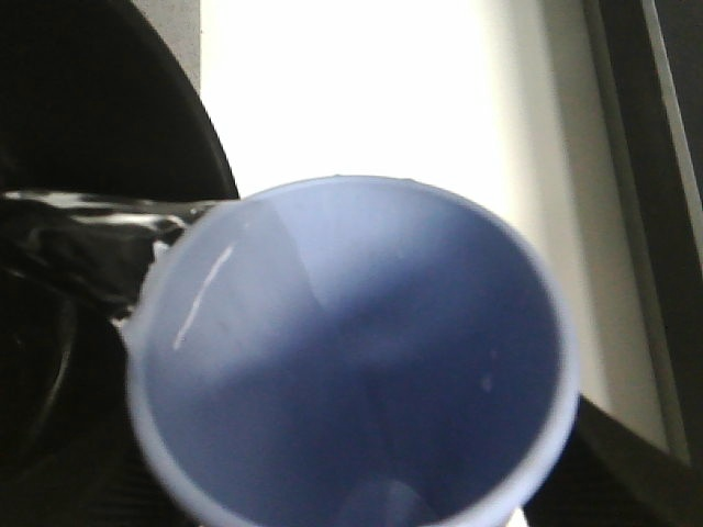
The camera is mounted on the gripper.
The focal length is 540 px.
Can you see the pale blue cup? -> yes
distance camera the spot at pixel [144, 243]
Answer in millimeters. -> ~133 millimetres
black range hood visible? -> no
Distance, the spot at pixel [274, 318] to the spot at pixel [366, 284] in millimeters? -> ~27 millimetres
